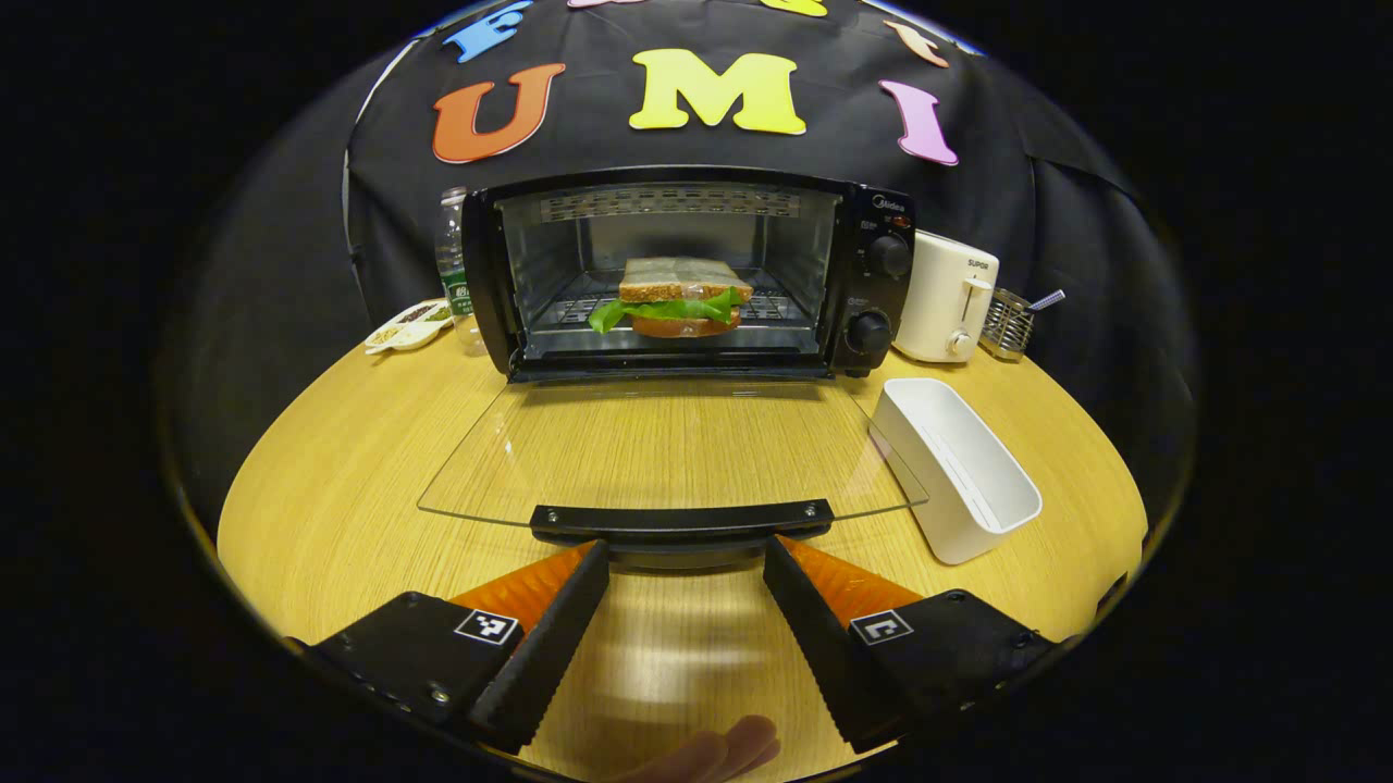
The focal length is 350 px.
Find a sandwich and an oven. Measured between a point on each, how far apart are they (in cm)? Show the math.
Sandwich: pixel (683, 295), depth ≈ 23.1 cm
Oven: pixel (810, 235), depth ≈ 24.1 cm
Difference across the image ≈ 12.2 cm
Depth difference = 24.1 − 23.1 = 1.0 cm
Straight-line distance = √(difference across the image² + depth difference²) = √(12.2² + 1.0²) = 12.2 cm
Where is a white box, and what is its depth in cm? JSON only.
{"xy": [954, 460], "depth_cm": 19.5}
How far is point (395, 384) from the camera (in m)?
0.290
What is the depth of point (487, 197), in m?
0.164
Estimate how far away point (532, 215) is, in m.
0.222
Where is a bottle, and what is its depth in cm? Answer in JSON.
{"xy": [447, 230], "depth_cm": 24.5}
